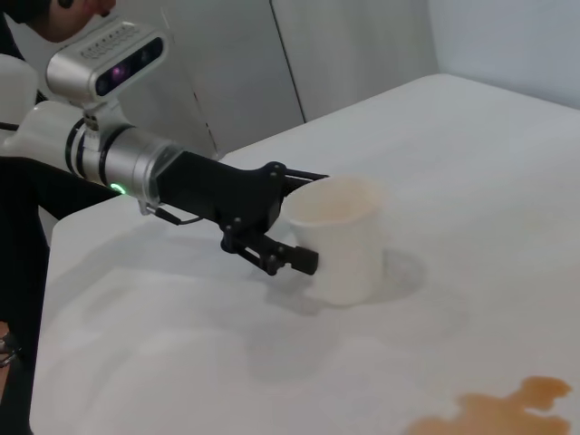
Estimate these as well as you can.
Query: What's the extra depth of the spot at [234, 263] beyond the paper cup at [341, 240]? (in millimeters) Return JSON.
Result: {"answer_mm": 130}
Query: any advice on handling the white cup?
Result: Hold it gently by the sides and keep it upright in case there's liquid inside.
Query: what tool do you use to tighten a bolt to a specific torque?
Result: a torque wrench
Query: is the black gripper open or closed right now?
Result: partly open, fingers around the cup
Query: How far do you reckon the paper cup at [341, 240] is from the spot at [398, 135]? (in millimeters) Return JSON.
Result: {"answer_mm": 328}
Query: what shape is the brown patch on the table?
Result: irregular blotch
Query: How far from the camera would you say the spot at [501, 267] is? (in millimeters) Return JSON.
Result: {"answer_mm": 415}
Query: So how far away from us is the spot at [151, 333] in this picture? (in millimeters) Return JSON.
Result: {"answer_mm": 452}
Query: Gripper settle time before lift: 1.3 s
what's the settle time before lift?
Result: 1.3 s
